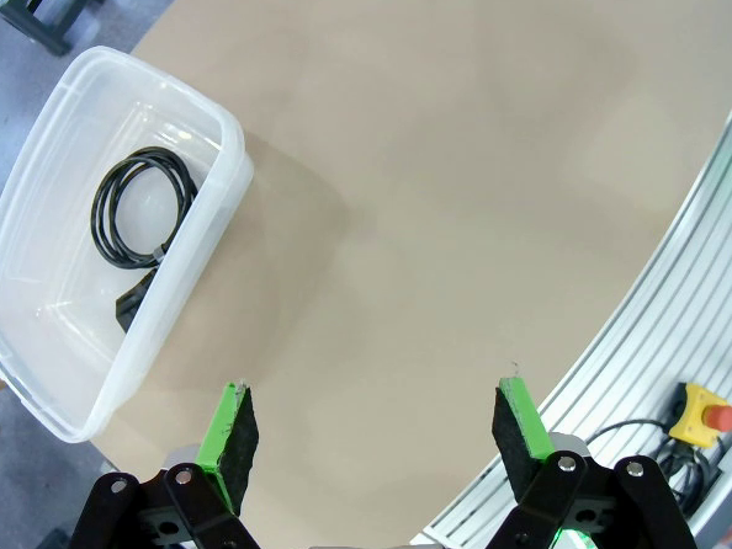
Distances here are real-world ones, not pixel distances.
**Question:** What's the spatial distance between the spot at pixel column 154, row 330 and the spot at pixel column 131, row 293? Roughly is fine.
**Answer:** Roughly 6 centimetres in a straight line.

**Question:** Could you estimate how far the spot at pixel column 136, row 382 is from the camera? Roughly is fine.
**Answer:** Roughly 41 centimetres from the viewpoint.

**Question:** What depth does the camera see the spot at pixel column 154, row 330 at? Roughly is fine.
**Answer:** Estimated at 36 centimetres.

